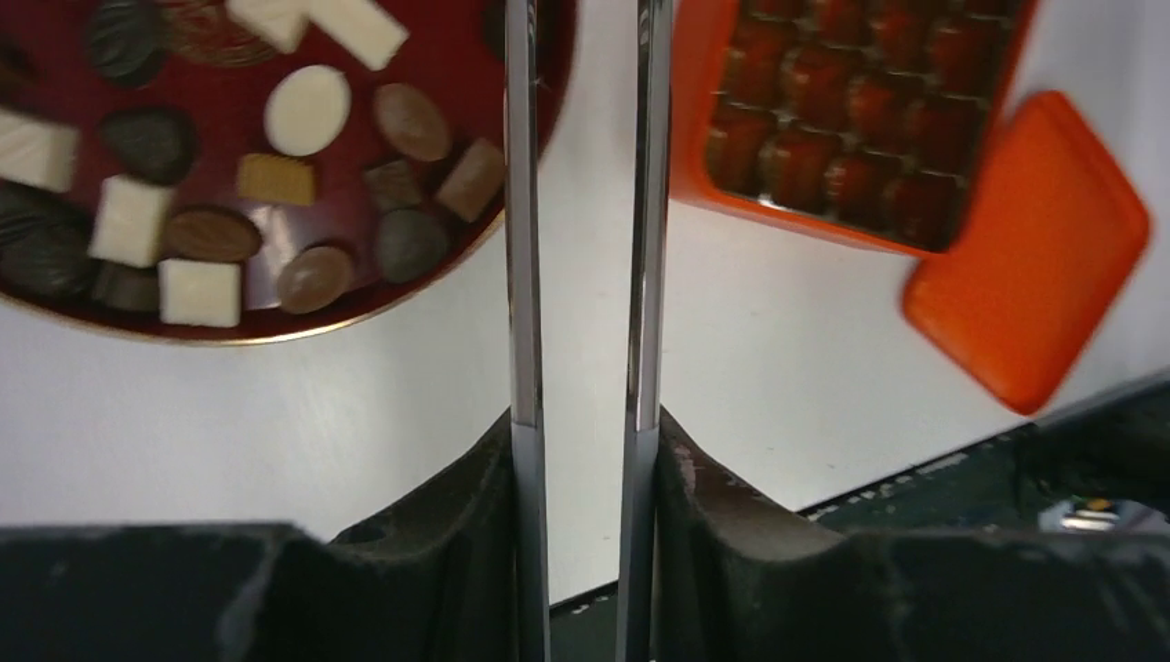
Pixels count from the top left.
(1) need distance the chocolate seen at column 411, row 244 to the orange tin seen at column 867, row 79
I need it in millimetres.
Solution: I'd say 250 millimetres.
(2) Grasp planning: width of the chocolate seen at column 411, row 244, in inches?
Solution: About 1.3 inches across.
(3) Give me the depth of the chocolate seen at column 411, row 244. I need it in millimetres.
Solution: Estimated at 274 millimetres.
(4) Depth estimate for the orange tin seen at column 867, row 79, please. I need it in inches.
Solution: Its depth is about 12.3 inches.
